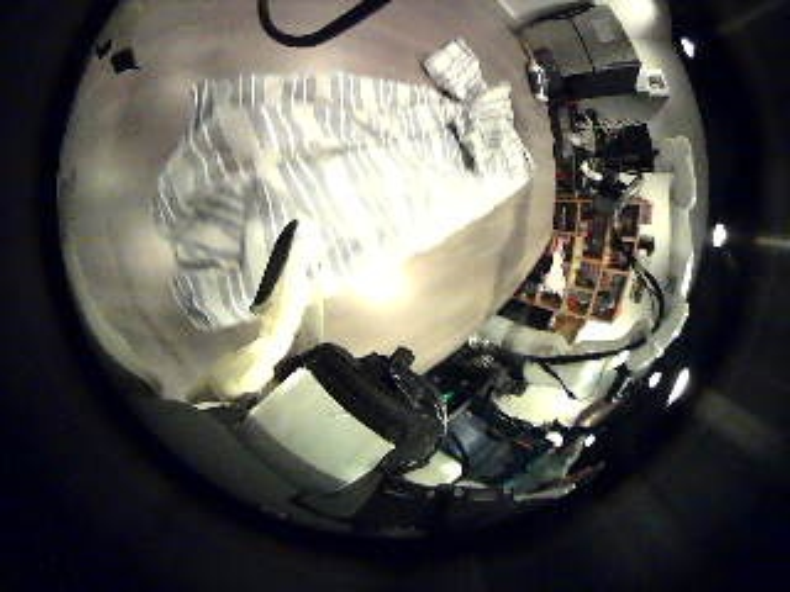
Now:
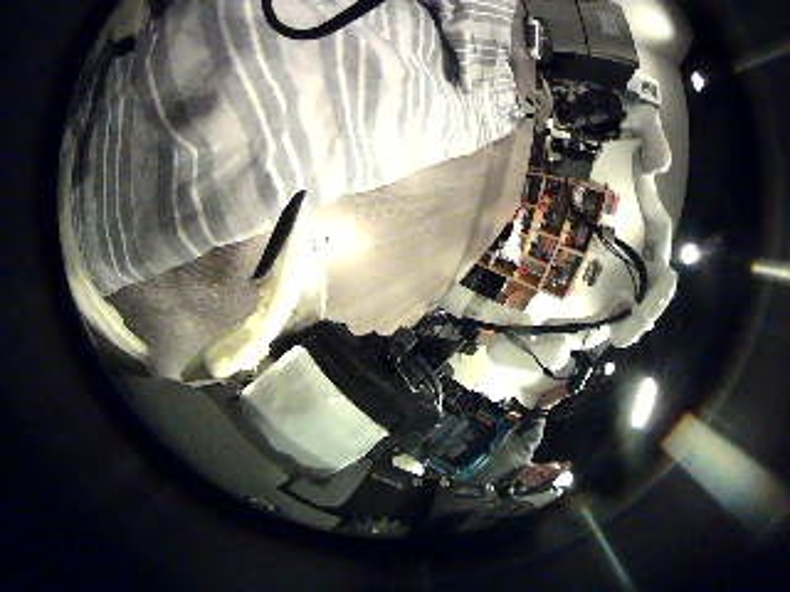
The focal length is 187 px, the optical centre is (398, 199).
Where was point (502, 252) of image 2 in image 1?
[545, 285]
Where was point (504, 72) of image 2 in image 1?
[511, 140]
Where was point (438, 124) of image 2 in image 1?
[460, 200]
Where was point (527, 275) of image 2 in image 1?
[575, 305]
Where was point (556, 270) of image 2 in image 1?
[602, 294]
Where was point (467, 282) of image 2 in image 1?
[513, 320]
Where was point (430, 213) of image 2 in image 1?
[460, 255]
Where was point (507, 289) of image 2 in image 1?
[555, 323]
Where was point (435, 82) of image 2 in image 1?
[456, 174]
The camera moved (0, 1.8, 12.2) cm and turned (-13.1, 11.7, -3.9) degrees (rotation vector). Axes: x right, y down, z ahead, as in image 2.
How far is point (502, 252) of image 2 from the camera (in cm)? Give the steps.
In image 1: (545, 285)
Lens distortion: too large to triangulate
Depth by eye: about 155.6 cm
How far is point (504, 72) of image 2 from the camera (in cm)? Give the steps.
In image 1: (511, 140)
Lens distortion: too large to triangulate
Depth by eye: about 27.4 cm
